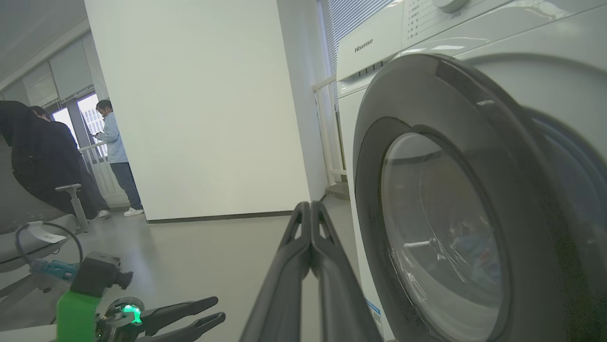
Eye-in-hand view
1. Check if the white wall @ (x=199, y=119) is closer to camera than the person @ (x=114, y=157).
yes
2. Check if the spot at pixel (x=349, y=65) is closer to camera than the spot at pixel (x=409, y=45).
no
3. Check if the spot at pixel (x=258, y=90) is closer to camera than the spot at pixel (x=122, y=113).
yes
